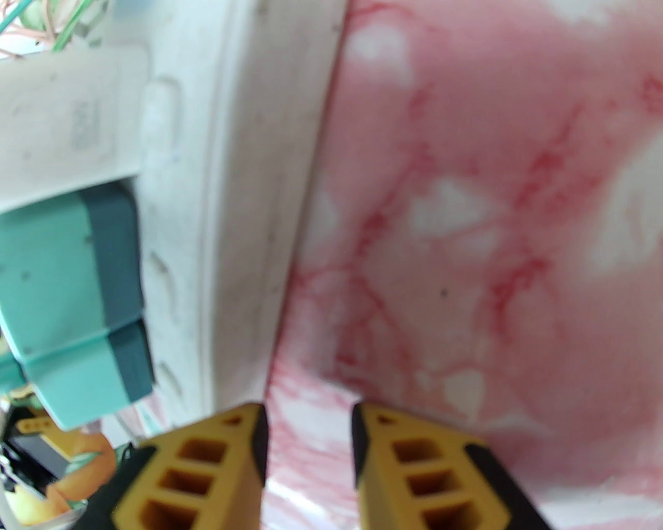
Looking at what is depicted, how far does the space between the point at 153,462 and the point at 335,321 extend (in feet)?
0.188

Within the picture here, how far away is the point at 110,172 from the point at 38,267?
0.029m

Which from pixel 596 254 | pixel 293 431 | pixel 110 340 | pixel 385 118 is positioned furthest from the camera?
pixel 293 431

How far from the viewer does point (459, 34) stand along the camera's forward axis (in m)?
0.048

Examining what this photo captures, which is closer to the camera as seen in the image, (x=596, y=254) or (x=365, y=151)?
(x=596, y=254)

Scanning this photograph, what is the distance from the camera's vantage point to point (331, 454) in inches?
4.27

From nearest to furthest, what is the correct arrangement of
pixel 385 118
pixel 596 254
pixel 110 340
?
pixel 596 254 → pixel 385 118 → pixel 110 340

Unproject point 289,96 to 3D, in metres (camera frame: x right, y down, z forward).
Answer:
(-0.004, -0.029, 0.059)

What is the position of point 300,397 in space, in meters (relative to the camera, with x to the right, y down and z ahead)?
(-0.004, 0.049, 0.109)

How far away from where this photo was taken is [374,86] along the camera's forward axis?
6.3cm

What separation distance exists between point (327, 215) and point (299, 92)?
0.098ft

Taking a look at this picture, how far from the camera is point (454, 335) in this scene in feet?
0.220

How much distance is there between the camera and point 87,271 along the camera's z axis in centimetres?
7.2

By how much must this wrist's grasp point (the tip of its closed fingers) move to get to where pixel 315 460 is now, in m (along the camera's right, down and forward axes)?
(0.000, 0.033, 0.027)

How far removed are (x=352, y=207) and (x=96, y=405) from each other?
0.105m

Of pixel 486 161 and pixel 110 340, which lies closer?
pixel 486 161

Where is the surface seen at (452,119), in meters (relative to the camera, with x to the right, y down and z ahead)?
(0.026, -0.024, 0.055)

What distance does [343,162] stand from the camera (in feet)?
0.240

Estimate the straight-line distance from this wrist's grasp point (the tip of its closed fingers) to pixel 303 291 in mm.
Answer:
39

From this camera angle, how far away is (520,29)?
4.0cm

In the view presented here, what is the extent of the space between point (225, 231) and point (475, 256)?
1.87 inches

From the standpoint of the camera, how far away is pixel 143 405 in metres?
0.152

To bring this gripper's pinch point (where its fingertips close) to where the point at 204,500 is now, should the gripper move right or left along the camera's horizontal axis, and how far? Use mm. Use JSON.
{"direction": "left", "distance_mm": 21}

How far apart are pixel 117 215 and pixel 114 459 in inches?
34.12

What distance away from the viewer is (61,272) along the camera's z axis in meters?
0.066

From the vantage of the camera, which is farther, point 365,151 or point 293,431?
point 293,431

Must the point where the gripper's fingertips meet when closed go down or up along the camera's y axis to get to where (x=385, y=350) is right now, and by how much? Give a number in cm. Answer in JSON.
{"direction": "up", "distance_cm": 2.5}
